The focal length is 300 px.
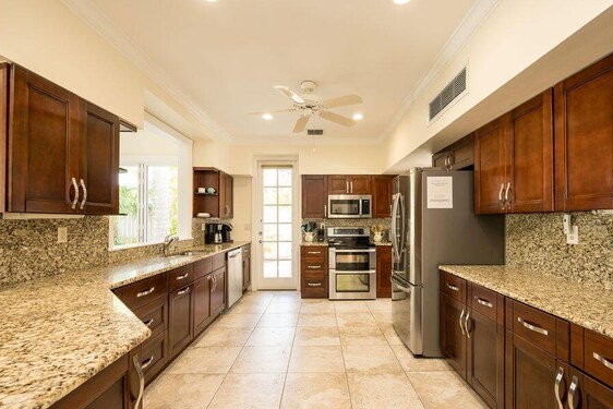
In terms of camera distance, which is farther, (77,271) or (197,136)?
(197,136)

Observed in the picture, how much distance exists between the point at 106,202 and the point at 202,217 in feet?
7.27

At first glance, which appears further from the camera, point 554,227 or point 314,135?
point 314,135

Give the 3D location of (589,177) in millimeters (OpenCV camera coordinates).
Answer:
(1466, -140, 1466)

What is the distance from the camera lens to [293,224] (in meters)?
5.46

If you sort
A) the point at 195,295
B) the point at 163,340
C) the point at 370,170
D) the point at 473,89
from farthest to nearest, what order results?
1. the point at 370,170
2. the point at 195,295
3. the point at 163,340
4. the point at 473,89

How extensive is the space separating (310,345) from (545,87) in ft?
9.48

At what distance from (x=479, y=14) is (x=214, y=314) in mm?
3775

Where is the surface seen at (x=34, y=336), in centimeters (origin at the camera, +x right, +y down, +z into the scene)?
(-92, 45, 104)

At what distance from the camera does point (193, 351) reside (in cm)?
293

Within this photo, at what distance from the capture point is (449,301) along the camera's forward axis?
2443mm

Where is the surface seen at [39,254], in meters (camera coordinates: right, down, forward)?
(-1.78, 0.34, 2.10)

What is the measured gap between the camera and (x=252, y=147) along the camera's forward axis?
5370mm

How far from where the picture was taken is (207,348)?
2996 mm

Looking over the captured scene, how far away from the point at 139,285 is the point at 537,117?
2919 millimetres

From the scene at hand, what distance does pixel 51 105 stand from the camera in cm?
184

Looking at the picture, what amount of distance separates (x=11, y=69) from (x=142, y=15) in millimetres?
930

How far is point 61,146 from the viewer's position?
1.88m

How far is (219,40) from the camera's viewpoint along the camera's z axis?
2.47 m

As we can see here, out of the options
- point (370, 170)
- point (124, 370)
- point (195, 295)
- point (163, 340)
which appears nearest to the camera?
point (124, 370)

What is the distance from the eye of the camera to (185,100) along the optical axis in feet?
11.7

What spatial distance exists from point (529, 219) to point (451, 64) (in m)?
1.42

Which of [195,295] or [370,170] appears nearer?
[195,295]
